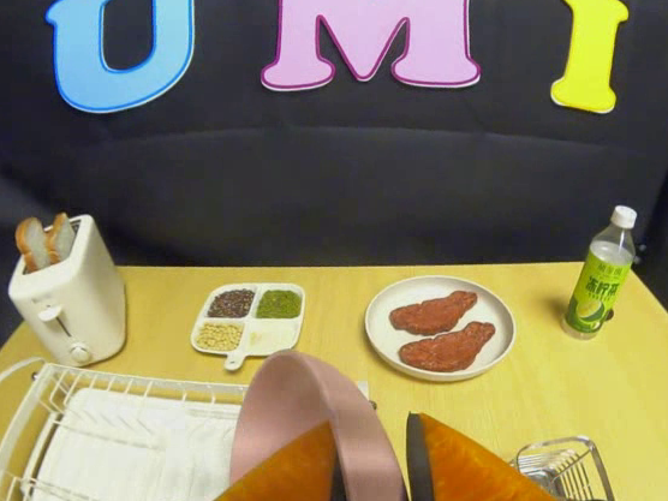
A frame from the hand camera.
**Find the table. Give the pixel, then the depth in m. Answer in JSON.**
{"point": [666, 391], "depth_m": 0.34}

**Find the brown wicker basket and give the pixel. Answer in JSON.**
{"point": null}

